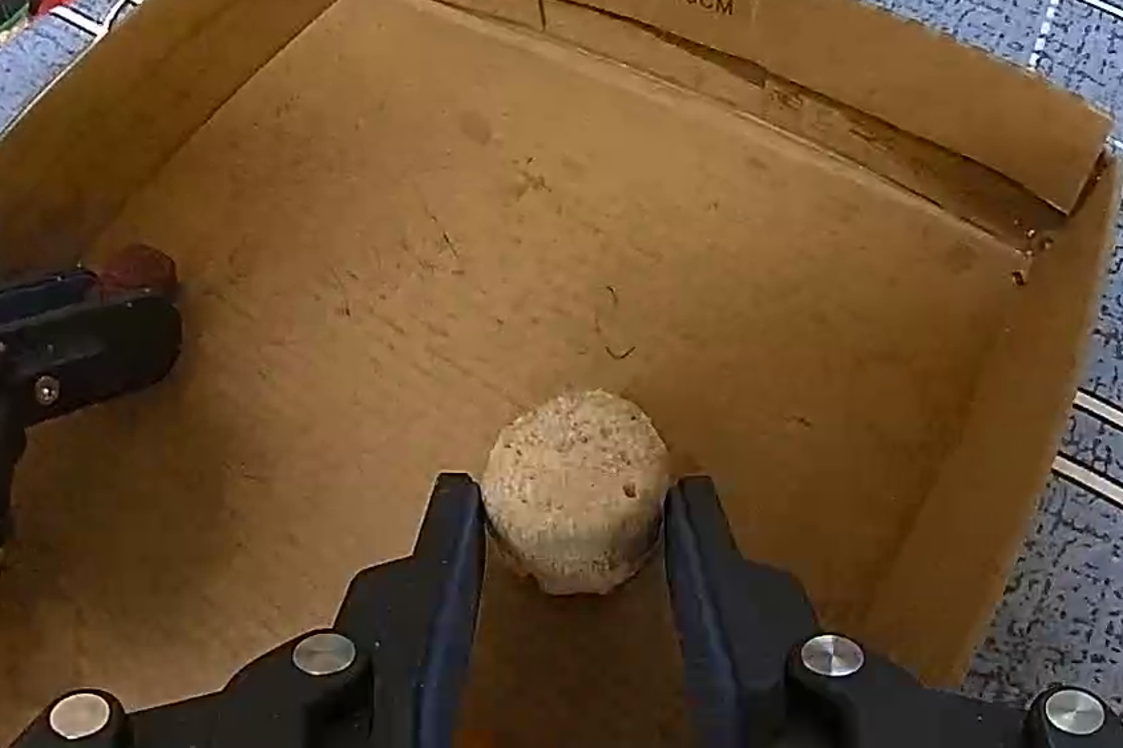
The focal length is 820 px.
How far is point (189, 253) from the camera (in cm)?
17.4
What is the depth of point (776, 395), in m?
0.139
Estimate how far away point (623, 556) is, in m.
0.111
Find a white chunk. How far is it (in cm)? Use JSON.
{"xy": [574, 481], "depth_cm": 11.1}
